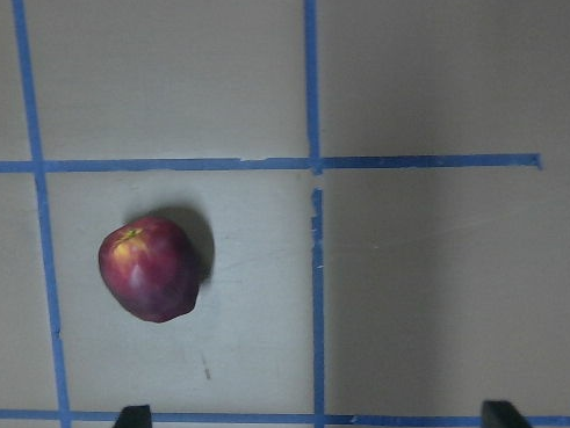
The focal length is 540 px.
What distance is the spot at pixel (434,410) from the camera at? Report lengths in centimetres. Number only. 50.9
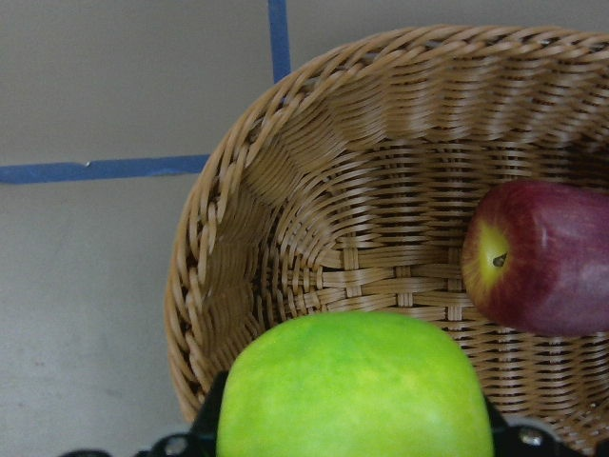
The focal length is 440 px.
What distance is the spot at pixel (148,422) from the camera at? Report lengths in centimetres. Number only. 25.0
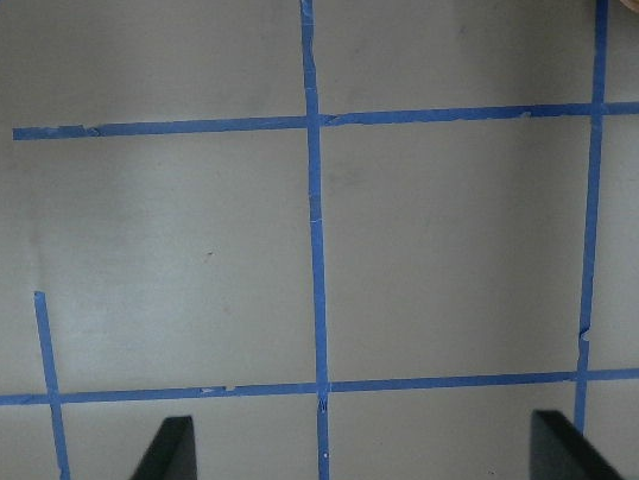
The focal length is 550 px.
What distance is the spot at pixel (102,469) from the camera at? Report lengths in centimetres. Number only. 51.4
